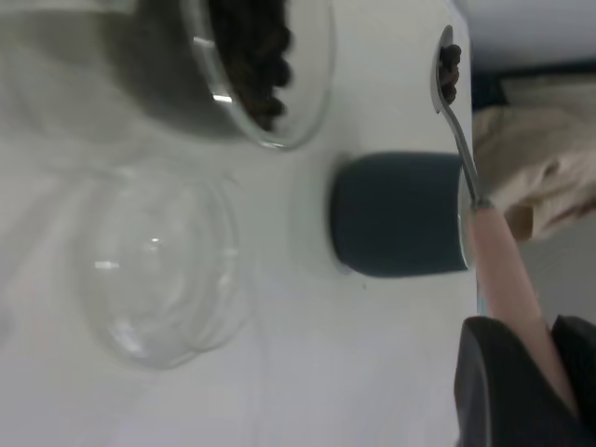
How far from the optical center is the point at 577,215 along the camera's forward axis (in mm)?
1320

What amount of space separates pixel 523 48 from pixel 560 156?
0.833 feet

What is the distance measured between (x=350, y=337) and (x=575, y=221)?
1065 millimetres

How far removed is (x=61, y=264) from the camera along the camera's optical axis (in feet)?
0.681

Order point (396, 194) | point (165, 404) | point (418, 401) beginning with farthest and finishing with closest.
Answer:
1. point (418, 401)
2. point (396, 194)
3. point (165, 404)

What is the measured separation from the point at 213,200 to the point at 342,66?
19.9 cm

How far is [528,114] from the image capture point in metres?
1.298

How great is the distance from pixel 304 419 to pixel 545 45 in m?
0.982

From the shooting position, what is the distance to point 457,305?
768 mm

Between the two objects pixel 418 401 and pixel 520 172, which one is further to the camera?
pixel 520 172

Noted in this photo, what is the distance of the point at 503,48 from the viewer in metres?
1.098

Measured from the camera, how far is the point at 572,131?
1237mm

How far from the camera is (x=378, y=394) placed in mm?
493

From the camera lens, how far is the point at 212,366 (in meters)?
0.287

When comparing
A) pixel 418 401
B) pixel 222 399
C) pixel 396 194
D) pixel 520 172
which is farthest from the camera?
pixel 520 172

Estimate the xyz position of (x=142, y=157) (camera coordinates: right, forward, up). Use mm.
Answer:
(-69, 245, 31)

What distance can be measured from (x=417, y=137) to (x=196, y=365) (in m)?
0.413

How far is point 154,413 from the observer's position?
249 millimetres

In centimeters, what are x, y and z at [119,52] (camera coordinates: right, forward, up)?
(-7.0, 21.9, 6.8)

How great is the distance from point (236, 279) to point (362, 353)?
7.58 inches

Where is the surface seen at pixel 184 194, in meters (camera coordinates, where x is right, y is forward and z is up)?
(-0.056, 0.268, 0.017)

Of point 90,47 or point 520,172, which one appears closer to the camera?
point 90,47
